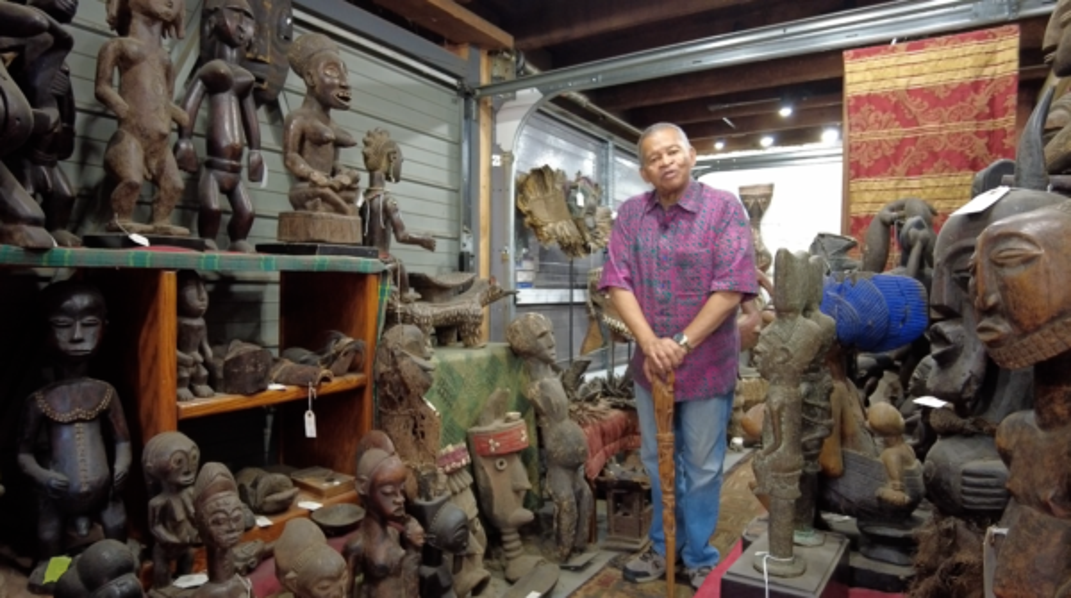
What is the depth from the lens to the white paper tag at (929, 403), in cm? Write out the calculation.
Opposite edges: (914, 398), (951, 405)
Actual size parallel to the image plane ~ 9.3 cm
Size in pixels = sqrt((951 - 914)**2 + (405 - 398)**2) = 38 px
Focal length ~ 670 px
Distance from the camera = focal length * actual size / size in pixels = 670 * 9.3 / 38 = 164.0 cm
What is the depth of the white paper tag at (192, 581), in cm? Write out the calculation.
Opposite edges: (172, 584), (208, 578)
Actual size parallel to the image plane ~ 10.0 cm
Size in pixels = sqrt((208 - 172)**2 + (584 - 578)**2) = 36 px
Distance from the camera = focal length * actual size / size in pixels = 670 * 10.0 / 36 = 186.1 cm
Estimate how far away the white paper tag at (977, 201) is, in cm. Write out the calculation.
Opposite edges: (951, 216), (1011, 187)
Actual size parallel to the image plane ~ 14.5 cm
Size in pixels = sqrt((1011 - 951)**2 + (216 - 187)**2) = 67 px
Distance from the camera = focal length * actual size / size in pixels = 670 * 14.5 / 67 = 145.0 cm
